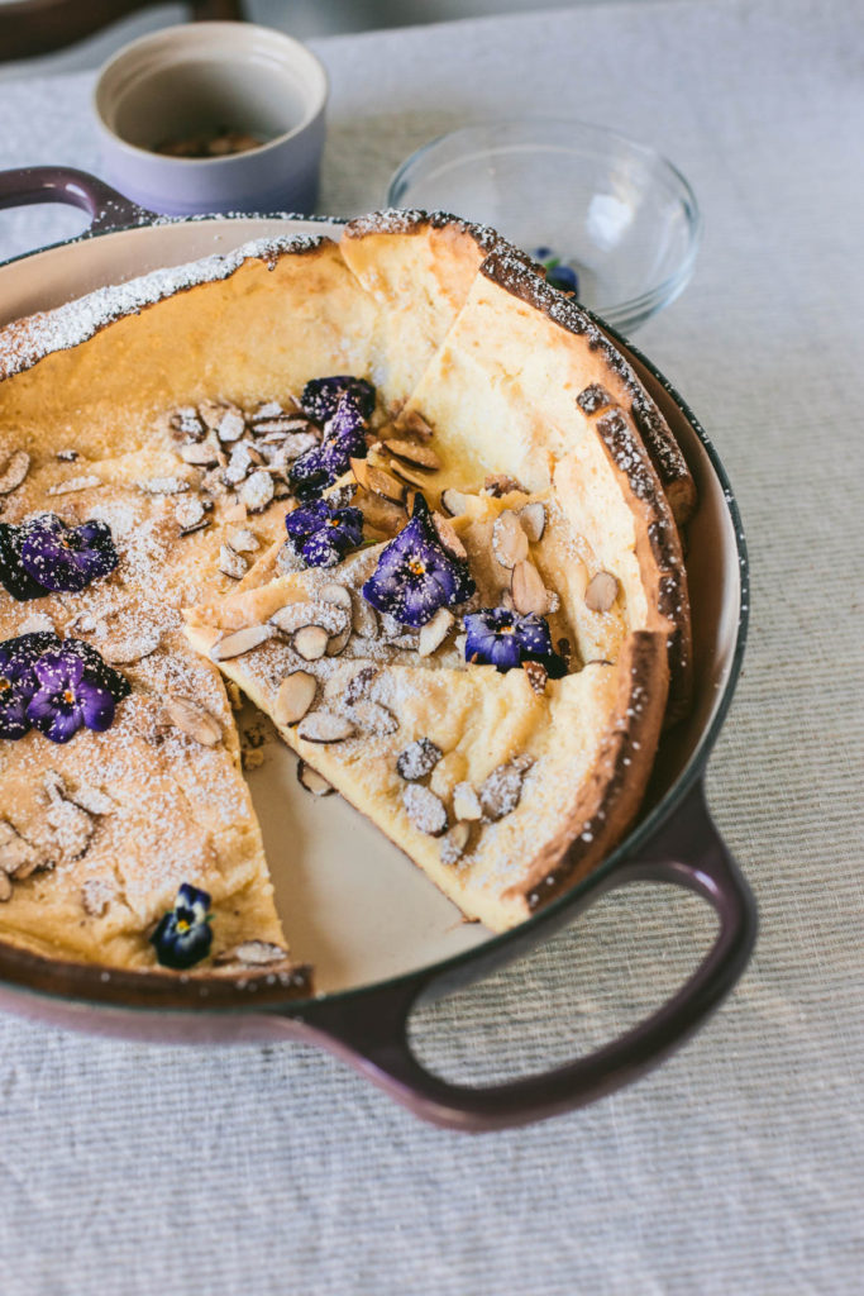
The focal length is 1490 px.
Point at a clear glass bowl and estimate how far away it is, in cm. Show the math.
Location: (569, 206)
Opposite edges: (424, 147), (693, 256)
Apparent size = sqrt((693 - 424)^2 + (256 - 147)^2) = 290 px
True size: about 11.3 cm
Distance from the camera = focal length * true size / apparent size = 1490 * 11.3 / 290 = 58.1 cm
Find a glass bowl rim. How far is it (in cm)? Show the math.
Location: (612, 142)
Opposite edges: (444, 130), (696, 256)
Apparent size = sqrt((696 - 444)^2 + (256 - 130)^2) = 282 px
True size: about 10.3 cm
Distance from the camera = focal length * true size / apparent size = 1490 * 10.3 / 282 = 54.4 cm
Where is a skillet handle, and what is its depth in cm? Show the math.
Location: (598, 1070)
Opposite edges: (388, 1092), (754, 903)
Apparent size = sqrt((754 - 388)^2 + (1092 - 903)^2) = 412 px
True size: about 9.9 cm
Distance from the camera = focal length * true size / apparent size = 1490 * 9.9 / 412 = 35.8 cm
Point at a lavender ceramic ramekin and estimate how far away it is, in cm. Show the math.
Location: (208, 103)
Opposite edges: (96, 113), (321, 123)
Apparent size = sqrt((321 - 96)^2 + (123 - 113)^2) = 225 px
True size: about 8.5 cm
Distance from the camera = focal length * true size / apparent size = 1490 * 8.5 / 225 = 56.3 cm
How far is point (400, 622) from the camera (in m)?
0.451
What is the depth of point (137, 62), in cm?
55.8
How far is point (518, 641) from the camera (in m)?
0.437
